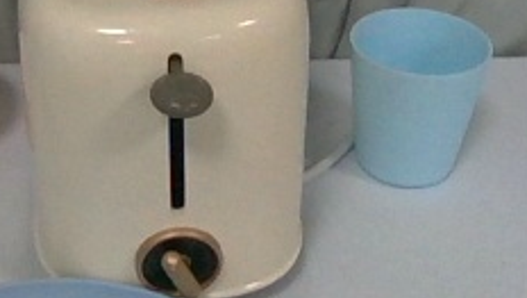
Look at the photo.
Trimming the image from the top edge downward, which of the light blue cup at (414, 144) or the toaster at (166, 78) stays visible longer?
the light blue cup
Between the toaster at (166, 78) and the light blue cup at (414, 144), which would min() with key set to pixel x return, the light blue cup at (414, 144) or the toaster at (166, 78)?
the toaster
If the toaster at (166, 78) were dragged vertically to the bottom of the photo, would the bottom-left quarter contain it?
yes
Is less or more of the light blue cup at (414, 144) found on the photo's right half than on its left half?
more
